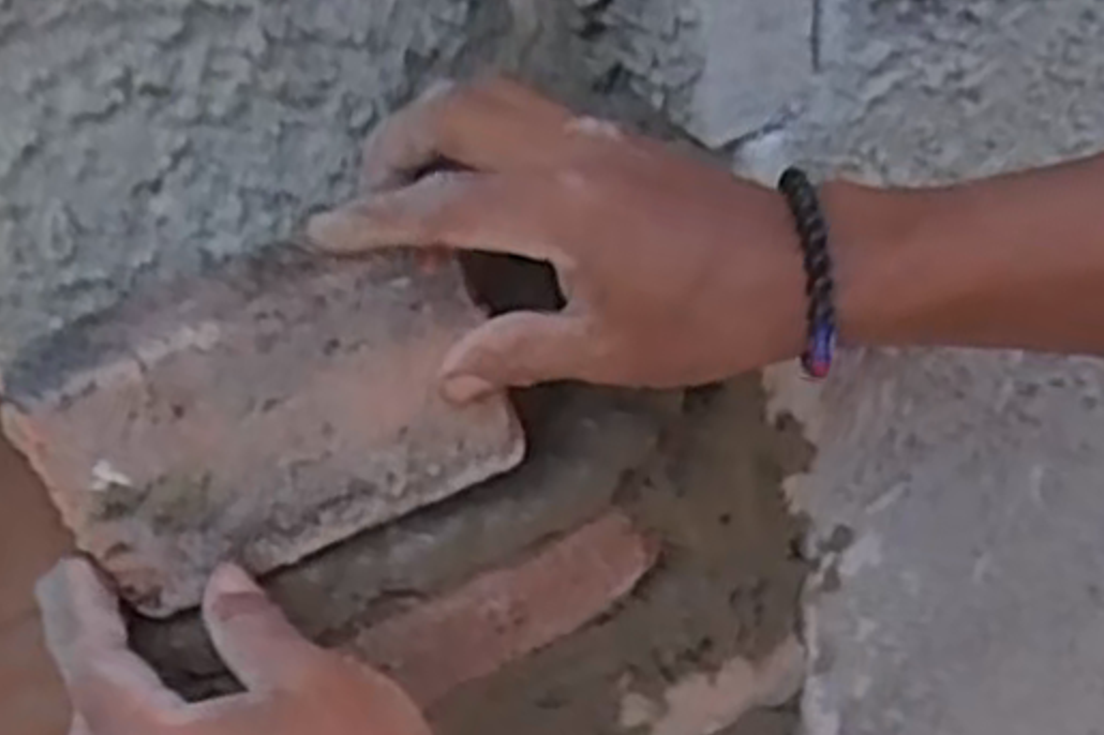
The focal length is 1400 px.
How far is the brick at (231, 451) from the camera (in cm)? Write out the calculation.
Edge pixels: (51, 497), (484, 310)
Actual span ≈ 15.0 cm
Span in pixels = √((484 - 51)² + (497 - 310)²) = 472 px
Depth = focal length × actual span / span in pixels = 1400 × 15.0 / 472 = 44.5 cm
